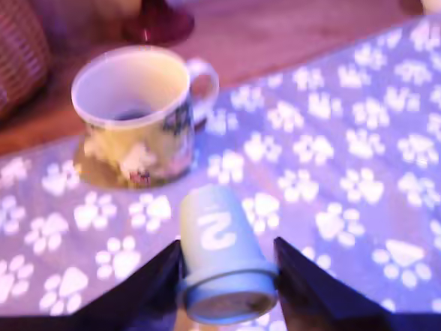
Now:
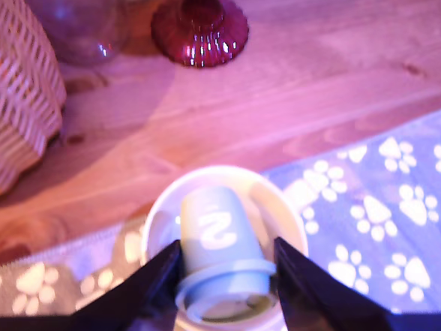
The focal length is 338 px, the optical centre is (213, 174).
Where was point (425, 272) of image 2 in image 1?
[329, 145]
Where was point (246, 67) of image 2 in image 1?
[191, 43]
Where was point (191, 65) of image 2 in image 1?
[149, 44]
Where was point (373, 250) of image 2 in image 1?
[284, 134]
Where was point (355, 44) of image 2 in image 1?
[278, 22]
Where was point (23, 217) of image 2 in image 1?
[13, 136]
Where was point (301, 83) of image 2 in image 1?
[234, 47]
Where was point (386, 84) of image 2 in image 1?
[302, 41]
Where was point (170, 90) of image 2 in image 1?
hidden
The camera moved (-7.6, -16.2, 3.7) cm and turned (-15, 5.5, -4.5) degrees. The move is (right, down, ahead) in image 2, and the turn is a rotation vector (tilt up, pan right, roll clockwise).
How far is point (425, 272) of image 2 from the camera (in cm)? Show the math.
Same point in image 1: (329, 145)
Lens distortion: small
Without the rotation = (329, 145) rotated by (15, -5.5, 4.5) degrees = (304, 62)
Shift in y = 62 - 272 = -210 px
Pixels from centre = 62 - 174 = -112 px
Depth = (focal length * move down - pixels from centre * move ahead) / shift = (338 * (-16.2) - (-112) * 3.7) / (-210) = (-5475.6 - (-414.4)) / (-210) = -5061.2 / (-210) = 24.1 cm
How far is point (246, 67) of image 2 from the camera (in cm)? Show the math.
Same point in image 1: (191, 43)
Lens distortion: small
Without the rotation = (191, 43) rotated by (15, -5.5, 4.5) degrees = (168, -78)
Shift in y = -78 - 67 = -145 px
Pixels from centre = -78 - 174 = -252 px
Depth = (focal length * move down - pixels from centre * move ahead) / shift = (338 * (-16.2) - (-252) * 3.7) / (-145) = (-5475.6 - (-932.4)) / (-145) = -4543.2 / (-145) = 31.3 cm
